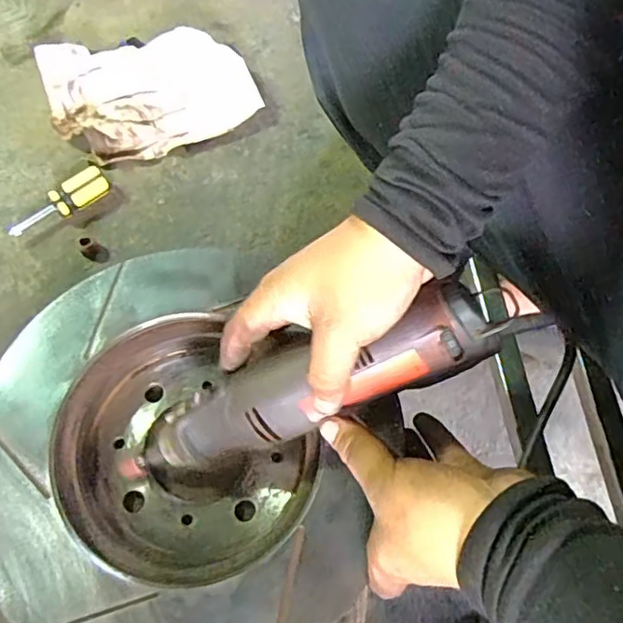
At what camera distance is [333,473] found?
0.341 m

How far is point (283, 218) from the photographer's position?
0.460 meters

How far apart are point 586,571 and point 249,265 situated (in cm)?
26.5

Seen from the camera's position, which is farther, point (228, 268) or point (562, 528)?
point (228, 268)

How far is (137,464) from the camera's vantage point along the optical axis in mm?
366

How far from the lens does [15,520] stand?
1.075ft

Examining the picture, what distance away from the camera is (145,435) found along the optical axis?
385mm

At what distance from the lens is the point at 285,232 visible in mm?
454

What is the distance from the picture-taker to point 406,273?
0.907 ft

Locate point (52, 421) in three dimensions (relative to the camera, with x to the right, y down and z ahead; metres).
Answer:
(-0.156, 0.066, 0.353)

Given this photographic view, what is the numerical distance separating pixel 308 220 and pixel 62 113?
22.6 centimetres

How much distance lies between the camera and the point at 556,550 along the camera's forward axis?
215 mm

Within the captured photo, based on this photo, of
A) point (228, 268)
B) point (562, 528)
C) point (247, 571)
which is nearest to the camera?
point (562, 528)

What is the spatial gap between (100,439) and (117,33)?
377mm

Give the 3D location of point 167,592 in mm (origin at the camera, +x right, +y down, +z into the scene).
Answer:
(-78, 152, 316)

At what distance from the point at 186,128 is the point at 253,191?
0.268ft

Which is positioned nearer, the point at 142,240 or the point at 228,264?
the point at 228,264

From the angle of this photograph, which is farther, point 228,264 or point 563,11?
point 228,264

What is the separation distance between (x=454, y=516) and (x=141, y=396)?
23.9 cm

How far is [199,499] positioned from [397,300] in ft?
0.638

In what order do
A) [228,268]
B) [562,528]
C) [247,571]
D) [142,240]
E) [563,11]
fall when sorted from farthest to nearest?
[142,240] > [228,268] > [247,571] > [563,11] > [562,528]

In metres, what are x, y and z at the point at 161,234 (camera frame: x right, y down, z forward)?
(-0.117, -0.060, 0.456)

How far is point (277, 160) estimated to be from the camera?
485mm
